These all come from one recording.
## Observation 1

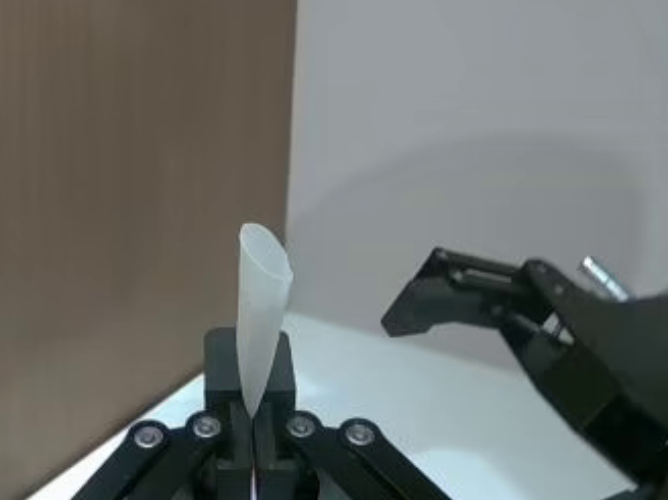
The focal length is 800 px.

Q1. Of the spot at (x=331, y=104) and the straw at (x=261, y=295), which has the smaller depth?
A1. Should be the straw at (x=261, y=295).

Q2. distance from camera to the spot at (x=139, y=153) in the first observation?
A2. 24.0 inches.

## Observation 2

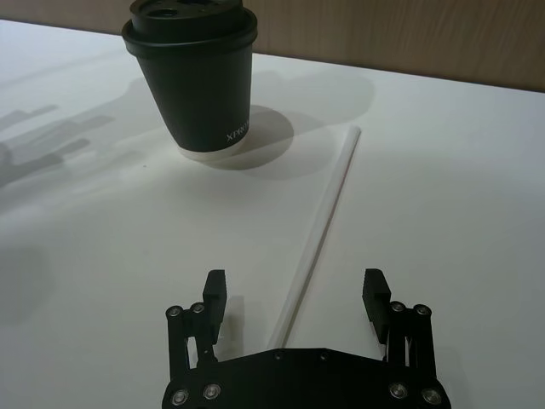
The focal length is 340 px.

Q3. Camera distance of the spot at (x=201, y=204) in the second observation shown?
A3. That's 9.4 inches.

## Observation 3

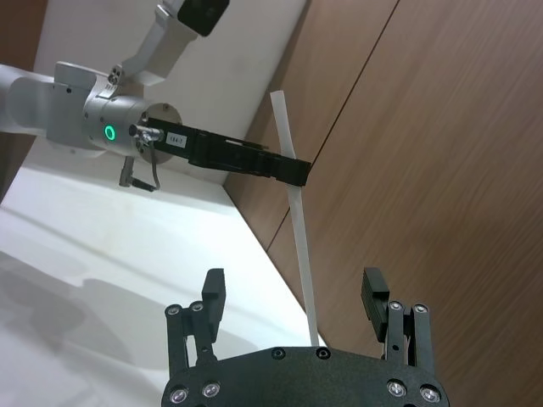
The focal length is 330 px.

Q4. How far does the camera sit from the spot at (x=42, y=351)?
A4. Around 13.5 inches.

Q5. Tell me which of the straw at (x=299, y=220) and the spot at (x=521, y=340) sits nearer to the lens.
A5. The closer one is the straw at (x=299, y=220).

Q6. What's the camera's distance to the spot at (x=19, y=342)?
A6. That's 13.4 inches.

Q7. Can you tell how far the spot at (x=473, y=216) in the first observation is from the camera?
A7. Its depth is about 31.9 inches.

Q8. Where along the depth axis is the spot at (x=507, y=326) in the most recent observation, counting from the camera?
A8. Around 14.4 inches.

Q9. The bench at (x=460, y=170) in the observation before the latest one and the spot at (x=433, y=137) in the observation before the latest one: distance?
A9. Estimated: 1.7 inches.

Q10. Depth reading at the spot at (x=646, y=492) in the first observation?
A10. The depth is 9.4 inches.

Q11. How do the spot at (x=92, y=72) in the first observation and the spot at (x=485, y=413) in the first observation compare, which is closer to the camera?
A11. The nearer one is the spot at (x=92, y=72) in the first observation.

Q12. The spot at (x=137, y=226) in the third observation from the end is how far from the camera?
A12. 24.7 inches from the camera.

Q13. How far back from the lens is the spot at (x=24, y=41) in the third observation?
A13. Depth: 27.1 inches.

